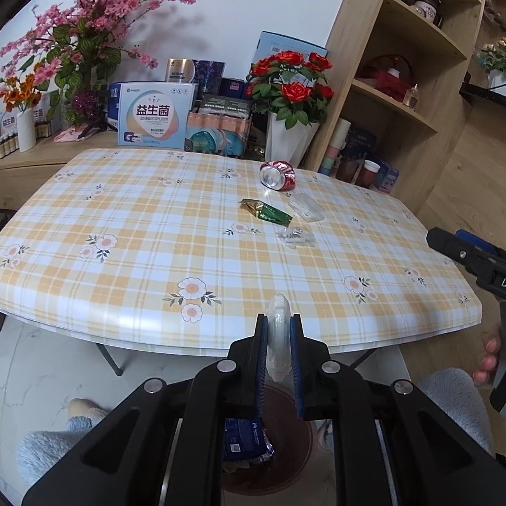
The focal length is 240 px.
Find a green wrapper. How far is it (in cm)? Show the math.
Pixel: (260, 209)
Edge pixels: (241, 200), (289, 223)
Span in the image = √((289 − 241)² + (223 − 200)²) = 53 px
True span ≈ 10.9 cm
Distance from the camera = focal length × true span / span in the image = 240 × 10.9 / 53 = 49.4 cm
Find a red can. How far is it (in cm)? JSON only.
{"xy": [277, 176], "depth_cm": 55.4}
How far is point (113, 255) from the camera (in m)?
0.30
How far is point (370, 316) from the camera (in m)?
0.36
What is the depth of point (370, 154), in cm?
100.7
